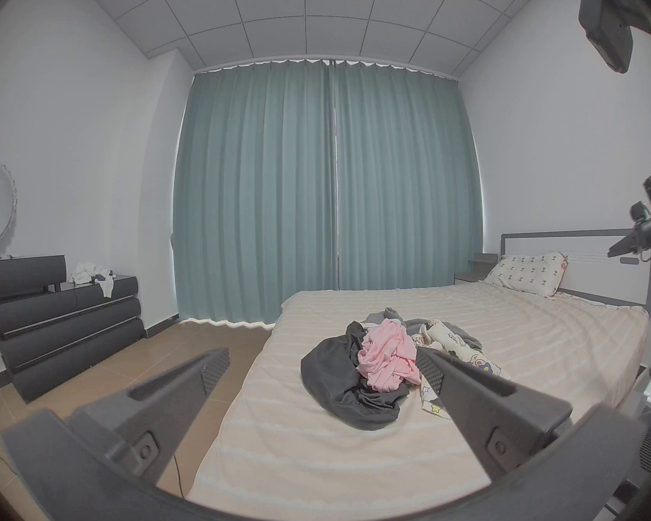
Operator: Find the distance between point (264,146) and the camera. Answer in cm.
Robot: approx. 169.8 cm
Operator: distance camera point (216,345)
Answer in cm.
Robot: approx. 143.0 cm
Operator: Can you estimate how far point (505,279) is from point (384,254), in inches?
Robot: approx. 42.5 in
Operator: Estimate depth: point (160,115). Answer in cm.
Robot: approx. 125.1 cm
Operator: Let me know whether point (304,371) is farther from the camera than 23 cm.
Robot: yes
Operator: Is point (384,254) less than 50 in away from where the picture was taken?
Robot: no
